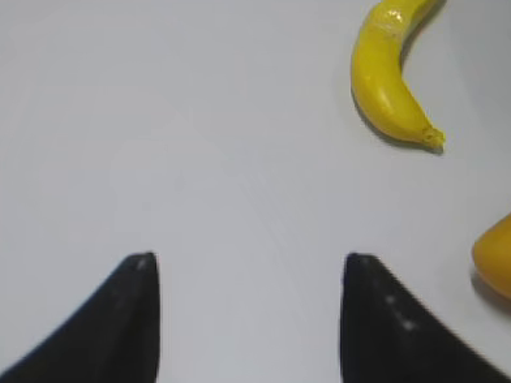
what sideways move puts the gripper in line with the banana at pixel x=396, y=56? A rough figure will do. Best guess: 0.12 m right.
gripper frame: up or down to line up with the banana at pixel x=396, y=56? Shift down.
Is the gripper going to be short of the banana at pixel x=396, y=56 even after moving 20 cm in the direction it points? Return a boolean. true
